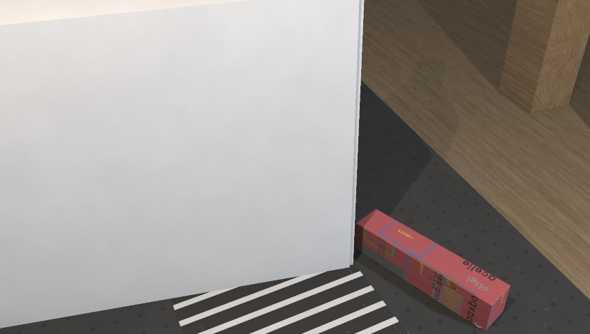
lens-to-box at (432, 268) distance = 0.594 m.
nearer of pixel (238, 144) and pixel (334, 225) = Pixel (238, 144).
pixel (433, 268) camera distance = 0.594 m.
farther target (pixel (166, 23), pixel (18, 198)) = Pixel (18, 198).
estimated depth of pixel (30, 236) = 0.539 m.
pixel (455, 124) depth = 2.414 m.
